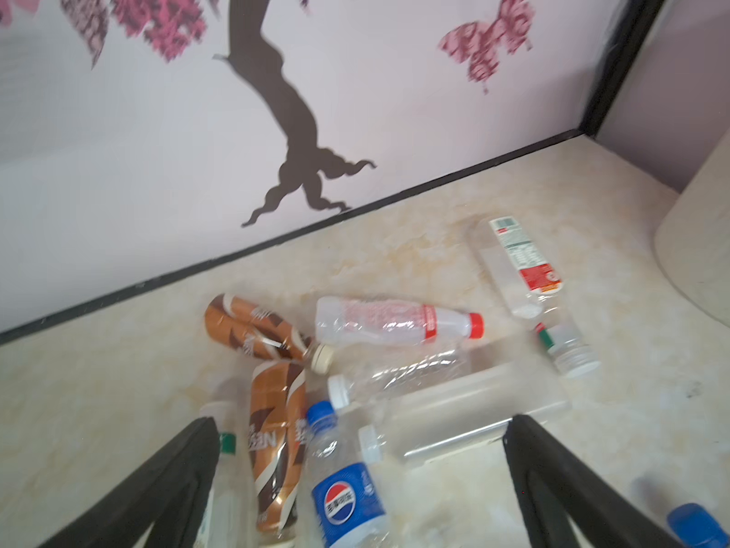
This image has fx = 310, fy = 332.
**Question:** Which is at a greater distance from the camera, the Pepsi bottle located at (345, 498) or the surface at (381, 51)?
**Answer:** surface at (381, 51)

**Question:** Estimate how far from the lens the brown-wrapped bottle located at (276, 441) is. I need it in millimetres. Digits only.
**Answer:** 296

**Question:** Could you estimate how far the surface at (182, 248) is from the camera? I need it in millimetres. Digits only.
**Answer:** 502

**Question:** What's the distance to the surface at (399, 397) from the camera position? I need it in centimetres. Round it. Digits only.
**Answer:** 36

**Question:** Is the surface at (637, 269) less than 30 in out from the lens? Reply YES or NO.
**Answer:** YES.

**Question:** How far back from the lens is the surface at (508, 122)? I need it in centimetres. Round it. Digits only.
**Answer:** 60

